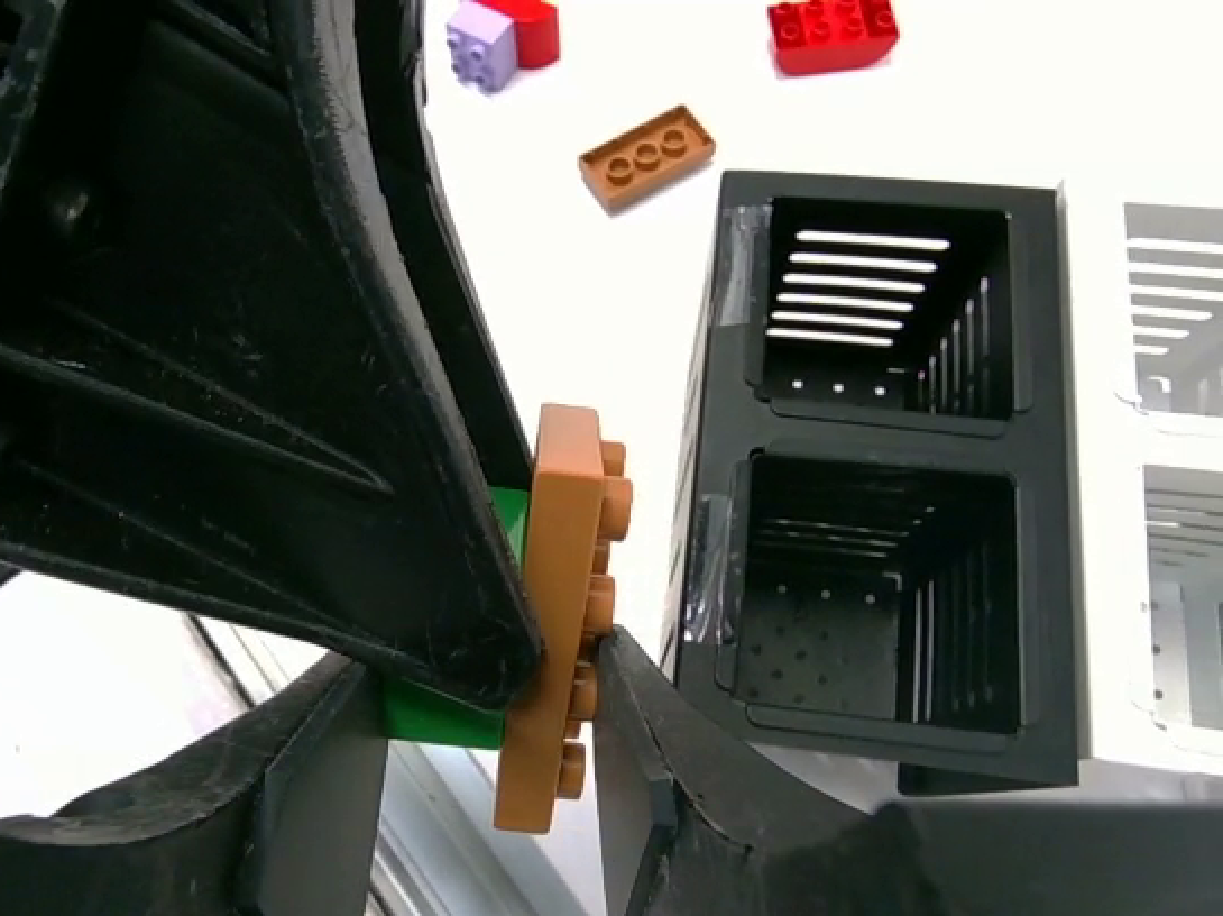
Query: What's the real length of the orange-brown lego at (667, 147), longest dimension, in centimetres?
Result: Somewhere around 6.6 cm.
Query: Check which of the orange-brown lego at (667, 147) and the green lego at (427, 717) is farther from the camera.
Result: The orange-brown lego lies farther out.
